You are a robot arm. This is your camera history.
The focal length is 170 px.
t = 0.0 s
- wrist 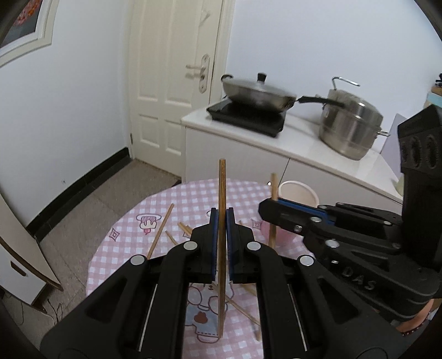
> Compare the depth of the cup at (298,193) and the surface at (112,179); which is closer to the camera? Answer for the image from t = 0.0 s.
The cup at (298,193).
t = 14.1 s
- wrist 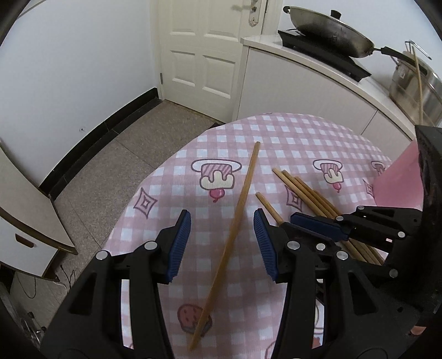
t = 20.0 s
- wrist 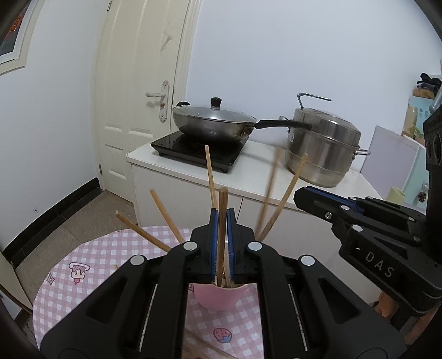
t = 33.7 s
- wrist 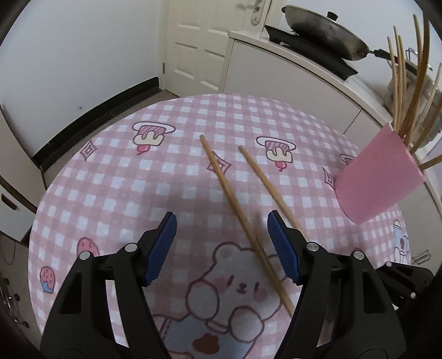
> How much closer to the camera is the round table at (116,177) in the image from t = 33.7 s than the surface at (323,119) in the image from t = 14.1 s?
13 centimetres.
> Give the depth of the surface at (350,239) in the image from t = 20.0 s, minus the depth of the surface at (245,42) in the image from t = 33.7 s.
-30 centimetres.
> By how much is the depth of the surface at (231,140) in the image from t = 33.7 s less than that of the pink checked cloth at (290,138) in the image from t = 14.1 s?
3 centimetres.
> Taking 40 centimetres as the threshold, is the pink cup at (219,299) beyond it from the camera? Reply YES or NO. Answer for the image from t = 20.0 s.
NO.
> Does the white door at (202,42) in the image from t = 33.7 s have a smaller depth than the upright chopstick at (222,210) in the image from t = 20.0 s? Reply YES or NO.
NO.
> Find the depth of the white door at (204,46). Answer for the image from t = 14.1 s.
90 centimetres.
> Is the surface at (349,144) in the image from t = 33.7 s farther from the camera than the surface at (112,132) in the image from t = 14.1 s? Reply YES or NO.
NO.
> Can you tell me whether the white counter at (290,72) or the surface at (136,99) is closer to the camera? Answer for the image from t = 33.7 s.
The white counter at (290,72).
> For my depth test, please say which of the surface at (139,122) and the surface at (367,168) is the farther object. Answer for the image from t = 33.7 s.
The surface at (139,122).
